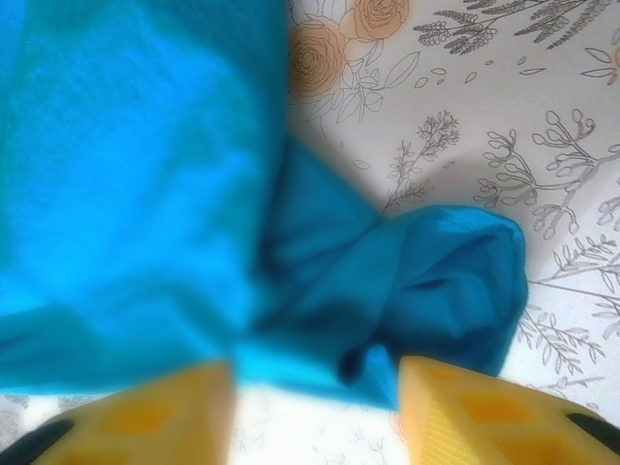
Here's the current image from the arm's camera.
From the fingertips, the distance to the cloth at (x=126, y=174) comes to 18.5 cm.
